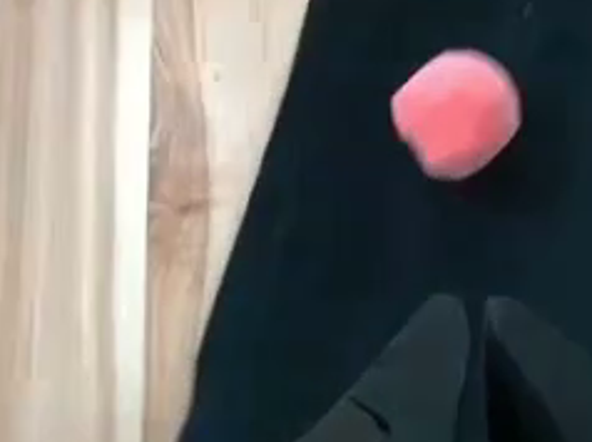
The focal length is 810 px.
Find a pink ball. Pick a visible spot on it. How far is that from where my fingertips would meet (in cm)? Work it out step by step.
Where the fingertips would meet: pixel (487, 339), depth: about 11.0 cm
Pink ball: pixel (458, 112), depth: about 20.8 cm
Ahead = object depth - fingertip depth = 20.8 - 11.0 = 9.8 cm
Right of the fingertips: about 0.2 cm
Down from the fingertips: about -4.1 cm
Straight-line distance = sqrt(ahead^2 + right^2 + down^2) = sqrt(9.8^2 + 0.2^2 + (-4.1)^2) = 10.6 cm
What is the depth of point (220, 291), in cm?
20.5
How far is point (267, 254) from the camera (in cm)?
21.0
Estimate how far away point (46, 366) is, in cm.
19.0
